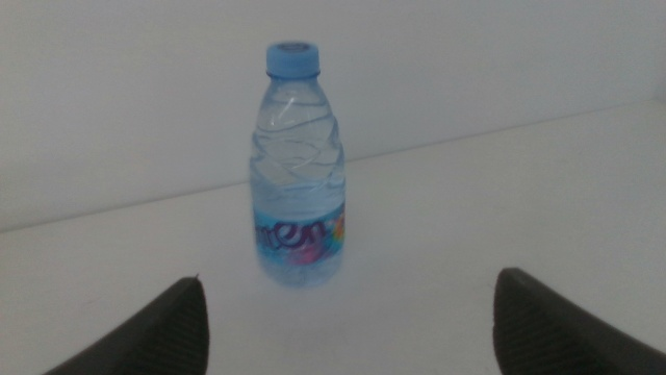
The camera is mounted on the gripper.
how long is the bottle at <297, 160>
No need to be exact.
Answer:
Around 17 cm long.
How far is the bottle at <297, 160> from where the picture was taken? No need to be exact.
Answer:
Approximately 29 cm.
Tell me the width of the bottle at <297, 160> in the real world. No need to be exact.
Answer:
Roughly 6 cm.
